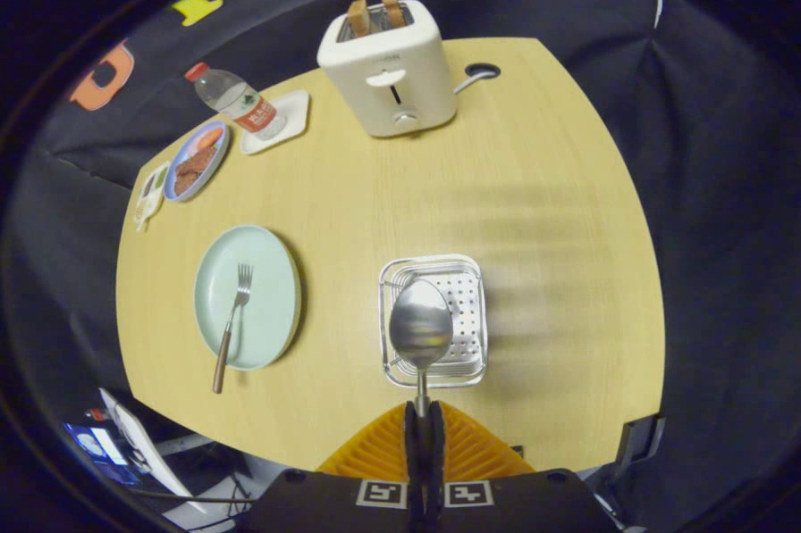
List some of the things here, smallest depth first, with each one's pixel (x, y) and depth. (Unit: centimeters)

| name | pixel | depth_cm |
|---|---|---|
| metal wire basket | [458, 277] | 29.7 |
| light green plate | [264, 328] | 32.0 |

